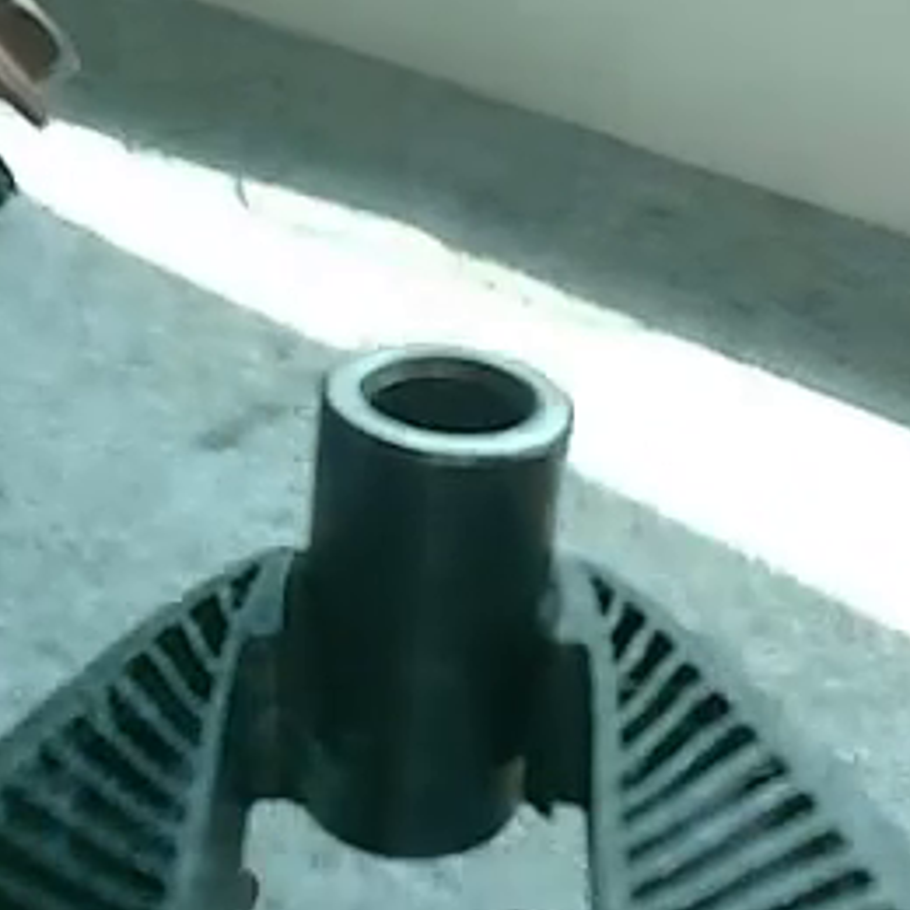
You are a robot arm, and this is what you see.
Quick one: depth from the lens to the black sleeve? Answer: 0.108 meters
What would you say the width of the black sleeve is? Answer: 0.017 meters
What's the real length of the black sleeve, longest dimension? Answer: 0.038 meters
